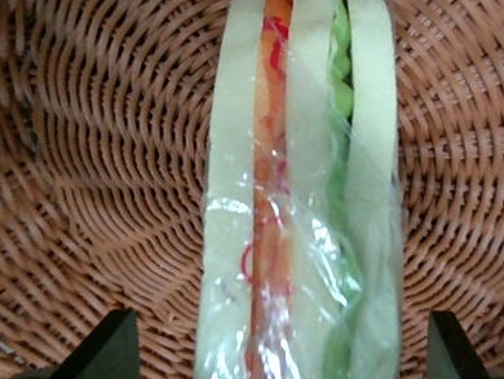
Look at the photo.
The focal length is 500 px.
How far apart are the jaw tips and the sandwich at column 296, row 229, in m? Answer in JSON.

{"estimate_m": 0.06}

